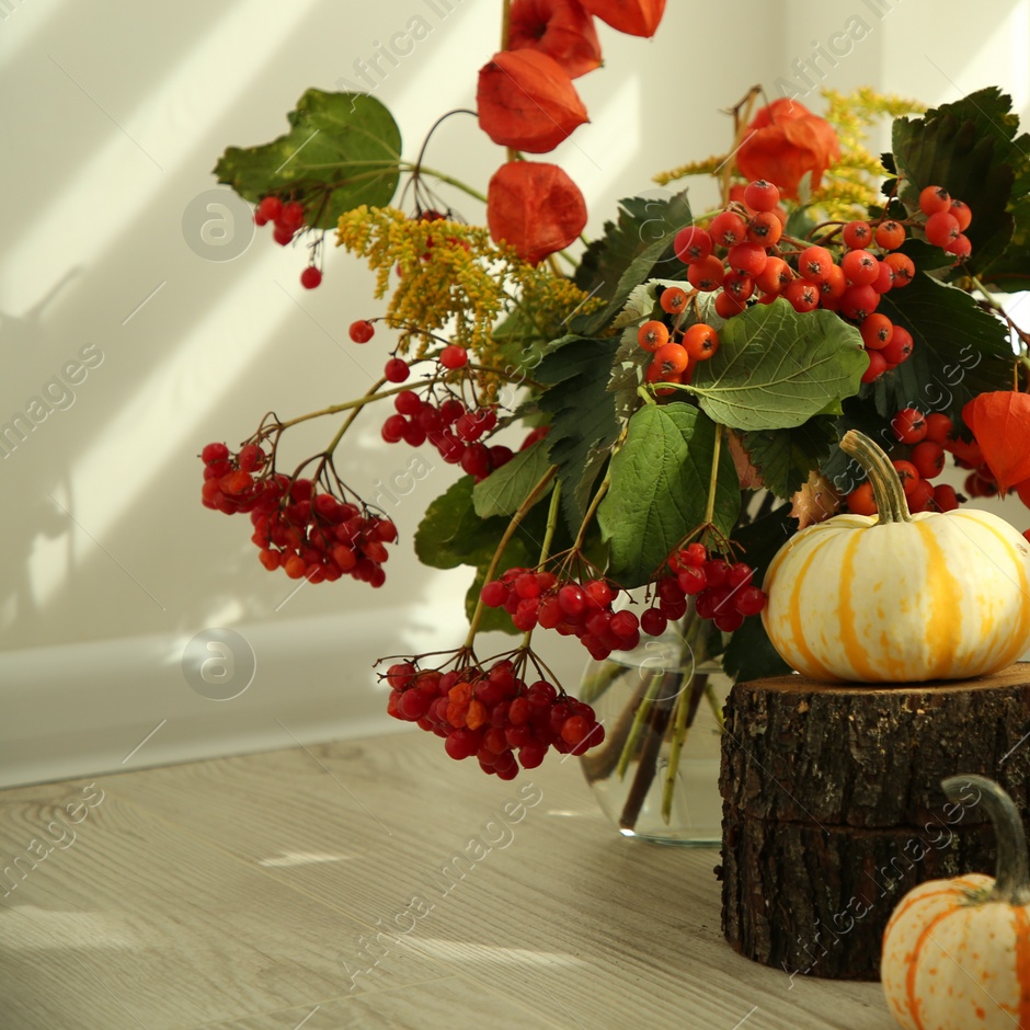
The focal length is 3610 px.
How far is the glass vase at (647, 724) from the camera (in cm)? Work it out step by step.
Edges: (667, 632), (667, 844)
Actual size ≈ 9.1 cm
Size in the image = 844 − 632 = 212 px
Depth = focal length × actual size / size in the image = 3610 × 9.1 / 212 = 155.0 cm
